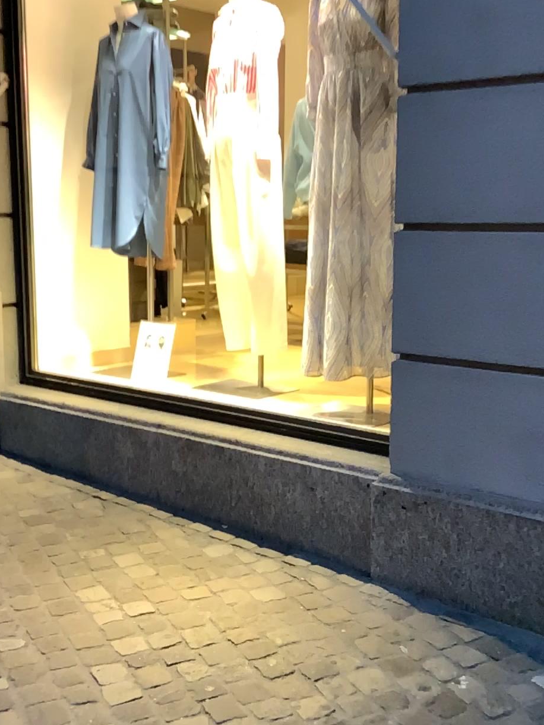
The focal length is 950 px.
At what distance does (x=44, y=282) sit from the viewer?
4.55 m

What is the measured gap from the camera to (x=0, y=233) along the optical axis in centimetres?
432

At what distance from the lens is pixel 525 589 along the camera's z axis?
2.75 metres

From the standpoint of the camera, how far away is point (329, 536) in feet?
10.5

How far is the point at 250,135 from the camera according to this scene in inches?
155

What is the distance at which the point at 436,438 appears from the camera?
9.54 ft

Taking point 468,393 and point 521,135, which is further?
point 468,393

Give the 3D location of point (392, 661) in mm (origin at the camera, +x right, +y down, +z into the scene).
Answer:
(320, 791, 2531)

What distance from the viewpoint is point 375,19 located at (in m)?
3.42

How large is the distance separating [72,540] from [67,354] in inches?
63.3

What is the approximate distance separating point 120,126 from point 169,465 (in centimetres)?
162

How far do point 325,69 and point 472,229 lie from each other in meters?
1.07

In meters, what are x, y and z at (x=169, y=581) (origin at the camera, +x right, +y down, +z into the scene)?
(-0.32, 0.68, 3.01)

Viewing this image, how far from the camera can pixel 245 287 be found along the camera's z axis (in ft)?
13.3

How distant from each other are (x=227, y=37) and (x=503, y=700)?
276cm

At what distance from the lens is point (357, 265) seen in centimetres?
353

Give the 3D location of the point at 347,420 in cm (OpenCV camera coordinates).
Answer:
(28, 21, 346)

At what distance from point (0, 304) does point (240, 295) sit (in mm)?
1139

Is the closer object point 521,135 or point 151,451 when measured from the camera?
point 521,135

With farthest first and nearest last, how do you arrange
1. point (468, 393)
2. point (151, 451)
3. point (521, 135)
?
point (151, 451)
point (468, 393)
point (521, 135)

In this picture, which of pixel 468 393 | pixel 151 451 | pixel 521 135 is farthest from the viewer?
pixel 151 451

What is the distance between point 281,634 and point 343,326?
1.29 meters
